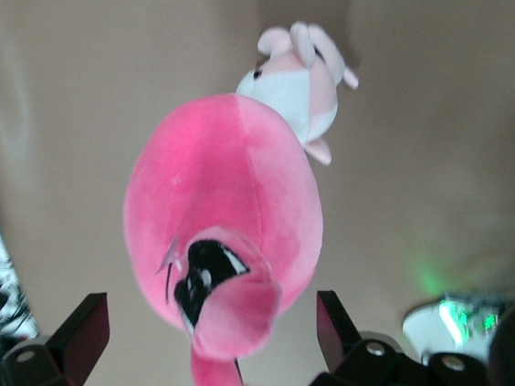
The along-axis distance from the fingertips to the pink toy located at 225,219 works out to 0.6 cm.
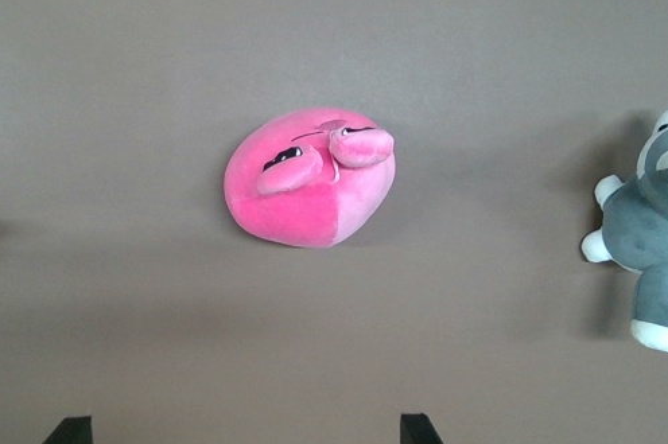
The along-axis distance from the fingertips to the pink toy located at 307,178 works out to 31.5 cm.
